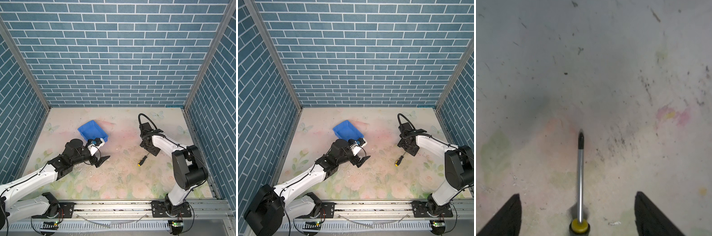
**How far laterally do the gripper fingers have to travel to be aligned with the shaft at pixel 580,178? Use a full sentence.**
The side-to-side move that centers the gripper on the shaft at pixel 580,178 is 0.7 cm right.

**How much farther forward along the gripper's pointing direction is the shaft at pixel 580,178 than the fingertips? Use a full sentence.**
The gripper's remaining advance to be level with the shaft at pixel 580,178 is 3.4 cm.

